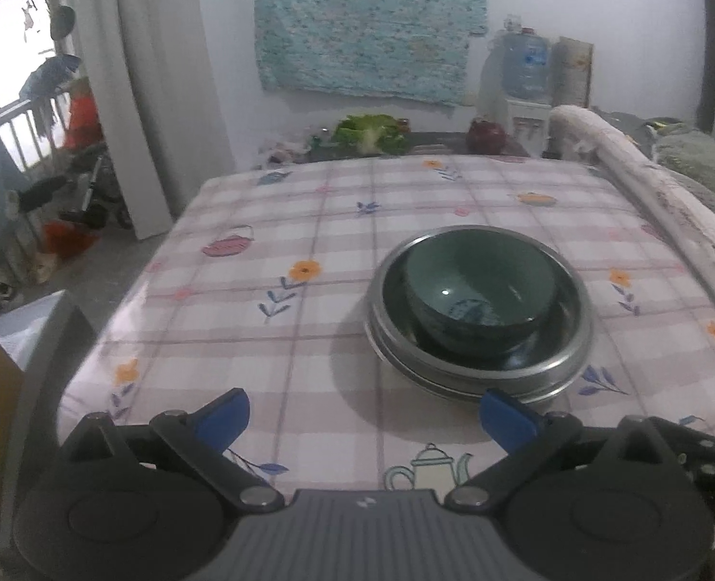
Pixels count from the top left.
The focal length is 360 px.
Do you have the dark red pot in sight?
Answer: yes
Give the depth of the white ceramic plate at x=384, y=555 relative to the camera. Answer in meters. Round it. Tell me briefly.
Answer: I can't see the white ceramic plate here.
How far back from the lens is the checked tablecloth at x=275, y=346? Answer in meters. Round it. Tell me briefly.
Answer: 0.31 meters from the camera.
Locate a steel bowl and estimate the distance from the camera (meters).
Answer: x=573, y=336, 0.21 meters
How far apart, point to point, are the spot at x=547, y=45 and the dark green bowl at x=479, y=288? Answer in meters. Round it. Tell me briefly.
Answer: About 1.99 meters apart.
